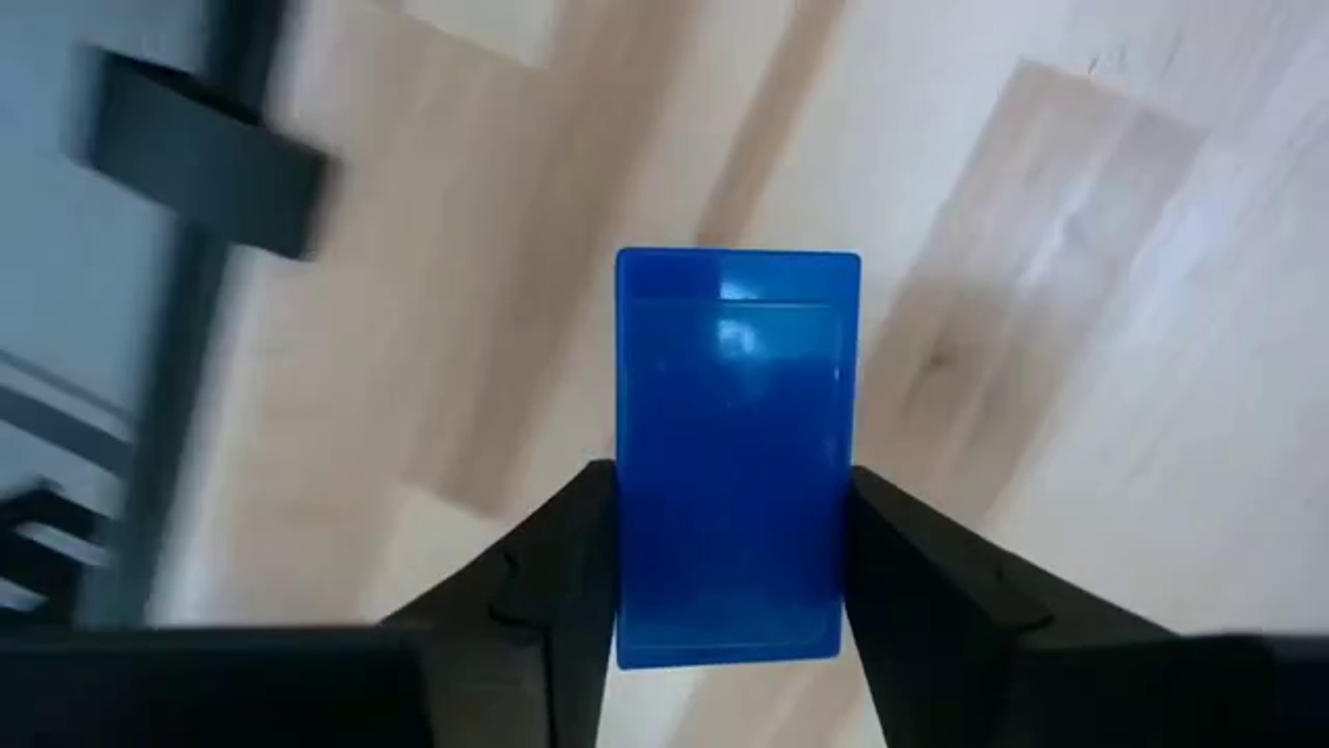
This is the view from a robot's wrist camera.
At full length, the blue block measures close to 0.059 m.
The breadth of the blue block is about 0.033 m.
The blue block is at a depth of 0.092 m.
